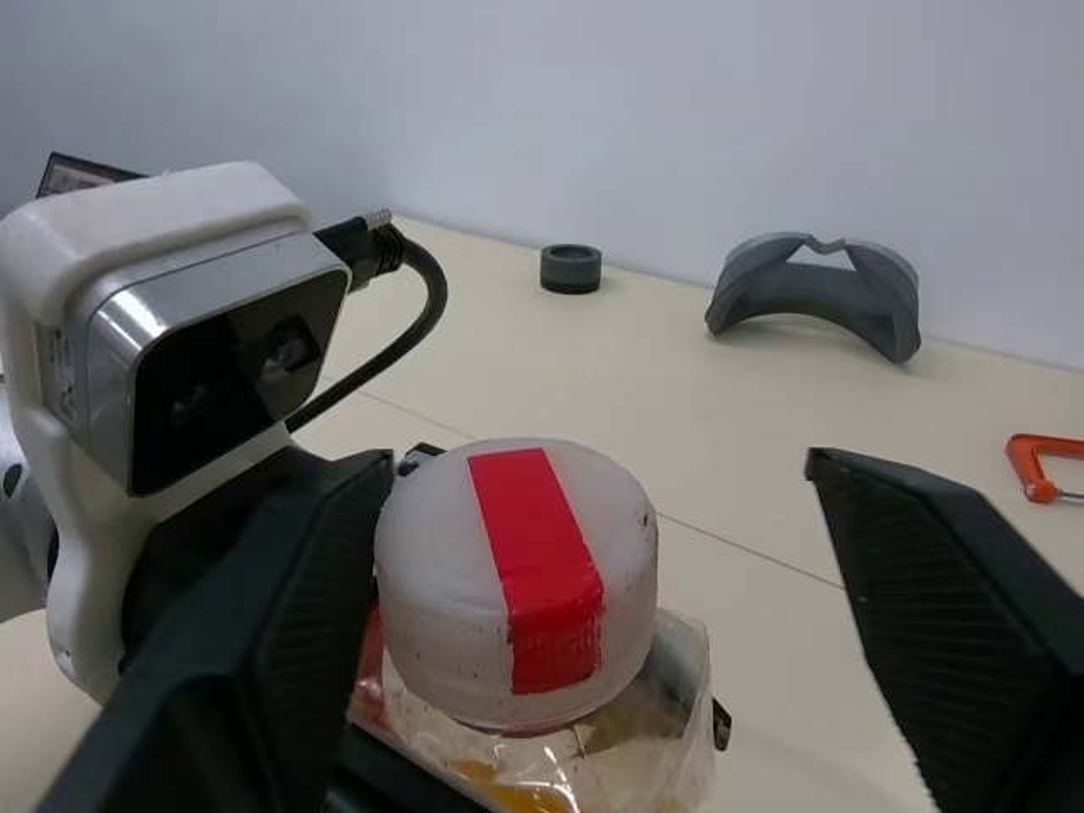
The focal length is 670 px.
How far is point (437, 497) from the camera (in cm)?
9.5
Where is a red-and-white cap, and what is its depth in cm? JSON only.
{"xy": [517, 542], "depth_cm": 8.7}
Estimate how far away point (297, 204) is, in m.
0.113
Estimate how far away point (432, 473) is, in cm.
10.2
